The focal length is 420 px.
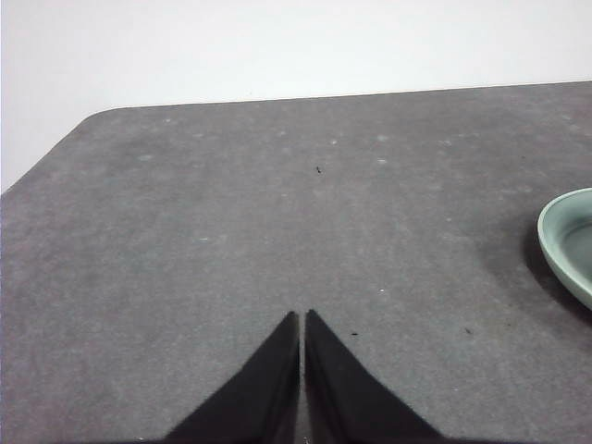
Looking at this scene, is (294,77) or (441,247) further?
(294,77)

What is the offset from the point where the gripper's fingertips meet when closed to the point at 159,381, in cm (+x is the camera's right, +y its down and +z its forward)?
(-8.5, 6.4, 12.5)

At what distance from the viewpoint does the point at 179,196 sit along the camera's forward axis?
43.3cm

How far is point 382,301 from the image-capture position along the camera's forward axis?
0.296 metres

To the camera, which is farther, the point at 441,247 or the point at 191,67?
the point at 191,67

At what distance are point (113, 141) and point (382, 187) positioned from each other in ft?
1.225

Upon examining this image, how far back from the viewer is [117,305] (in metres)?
0.302

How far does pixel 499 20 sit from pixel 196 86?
1.584 ft

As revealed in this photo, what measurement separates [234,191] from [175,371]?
0.729 feet

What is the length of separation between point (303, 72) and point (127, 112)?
11.35 inches

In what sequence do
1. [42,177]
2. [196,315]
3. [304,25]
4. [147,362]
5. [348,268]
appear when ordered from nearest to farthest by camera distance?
1. [147,362]
2. [196,315]
3. [348,268]
4. [42,177]
5. [304,25]

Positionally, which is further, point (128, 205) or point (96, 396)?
point (128, 205)

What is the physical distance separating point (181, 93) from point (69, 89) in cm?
17.3

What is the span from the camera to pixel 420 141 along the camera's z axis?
52.8 centimetres

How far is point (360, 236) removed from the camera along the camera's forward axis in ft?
1.192

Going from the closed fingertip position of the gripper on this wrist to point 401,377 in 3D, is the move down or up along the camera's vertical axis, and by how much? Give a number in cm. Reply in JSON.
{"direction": "down", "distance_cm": 6.0}

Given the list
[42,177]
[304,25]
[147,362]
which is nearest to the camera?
[147,362]

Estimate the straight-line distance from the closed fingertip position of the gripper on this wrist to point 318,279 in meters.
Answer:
0.195

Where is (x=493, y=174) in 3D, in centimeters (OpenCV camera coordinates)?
(20.3, -5.1, 44.9)

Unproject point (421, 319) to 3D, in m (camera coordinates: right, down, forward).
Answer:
(0.079, 0.065, 0.280)

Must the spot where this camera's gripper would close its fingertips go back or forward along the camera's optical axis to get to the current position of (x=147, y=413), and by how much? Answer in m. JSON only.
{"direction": "forward", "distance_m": 0.108}

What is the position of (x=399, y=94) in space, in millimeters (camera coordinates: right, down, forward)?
(158, -210, 693)

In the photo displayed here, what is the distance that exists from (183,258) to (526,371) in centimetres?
25.5

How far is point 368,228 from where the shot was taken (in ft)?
1.222

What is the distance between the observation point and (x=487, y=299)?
0.294 meters

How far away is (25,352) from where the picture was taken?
0.884ft

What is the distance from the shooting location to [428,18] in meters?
0.641
